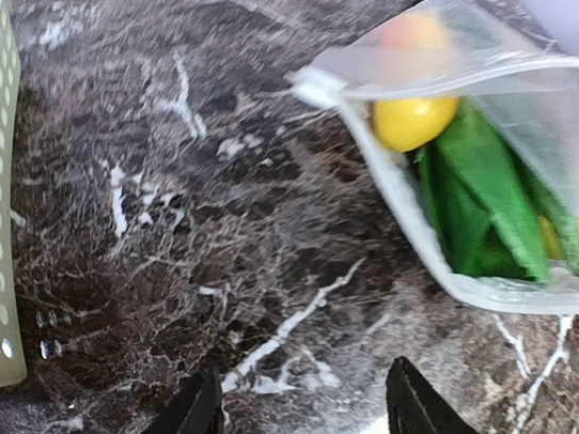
For a straight-on approach to the lemon at <405, 123>, shift the end effector 0.056 m to the right and 0.038 m up.
The range from the camera to the lemon at <405, 123> is 0.194 m.
